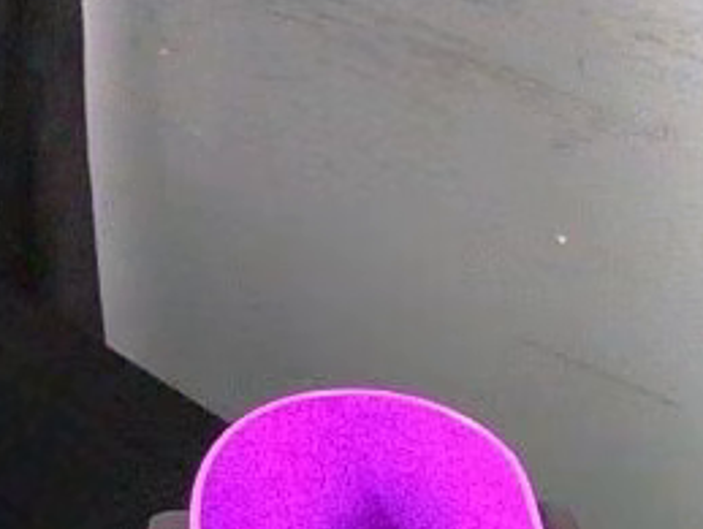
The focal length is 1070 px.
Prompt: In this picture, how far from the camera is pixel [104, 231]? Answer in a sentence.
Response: From the lens, pixel [104, 231] is about 43.8 inches away.

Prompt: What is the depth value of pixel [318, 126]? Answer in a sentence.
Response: The estimated depth of pixel [318, 126] from the camera is 35.0 inches.

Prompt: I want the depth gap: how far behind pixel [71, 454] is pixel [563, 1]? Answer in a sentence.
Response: How much farther pixel [563, 1] is than pixel [71, 454] from the camera: 6.4 inches.

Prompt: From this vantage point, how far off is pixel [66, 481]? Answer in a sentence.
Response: The depth of pixel [66, 481] is 21.5 inches.

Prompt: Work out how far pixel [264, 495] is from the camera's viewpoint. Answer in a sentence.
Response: The camera is separated from pixel [264, 495] by 6.5 inches.

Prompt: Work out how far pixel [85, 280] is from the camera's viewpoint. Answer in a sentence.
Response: The camera is separated from pixel [85, 280] by 39.0 inches.

